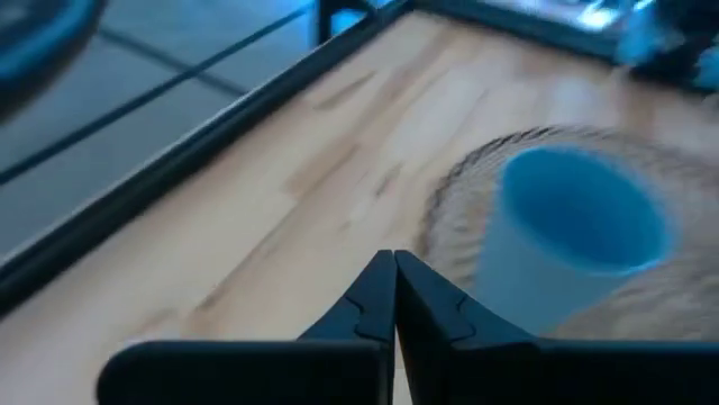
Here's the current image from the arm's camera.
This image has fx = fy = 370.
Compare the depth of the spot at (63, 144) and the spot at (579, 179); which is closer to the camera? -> the spot at (579, 179)
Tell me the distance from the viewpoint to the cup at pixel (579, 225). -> 19.8cm
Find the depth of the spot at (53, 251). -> 24.8cm
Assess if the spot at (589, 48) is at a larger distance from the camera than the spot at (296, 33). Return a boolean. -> false
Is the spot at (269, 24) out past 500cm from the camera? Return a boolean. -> false
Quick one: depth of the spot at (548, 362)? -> 3.5cm
